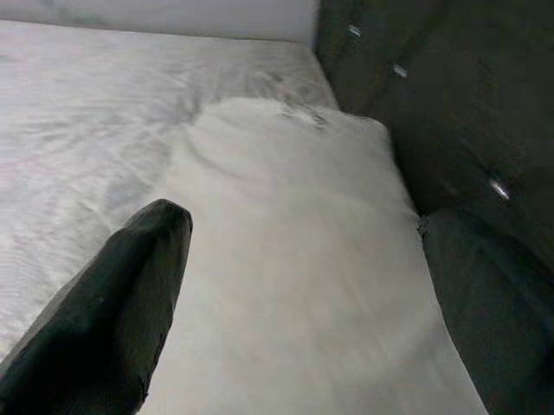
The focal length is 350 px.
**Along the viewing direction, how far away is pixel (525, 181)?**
The camera is 321 mm from pixel (525, 181).

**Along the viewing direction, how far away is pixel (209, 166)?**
The camera is 385 mm from pixel (209, 166).

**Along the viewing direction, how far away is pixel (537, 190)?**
The camera is 309 mm from pixel (537, 190).

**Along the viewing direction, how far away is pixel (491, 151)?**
The camera is 364 mm from pixel (491, 151).

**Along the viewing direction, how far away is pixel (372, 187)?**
The camera is 381 mm from pixel (372, 187).

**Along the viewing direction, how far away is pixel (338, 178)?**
The camera is 380 mm from pixel (338, 178).

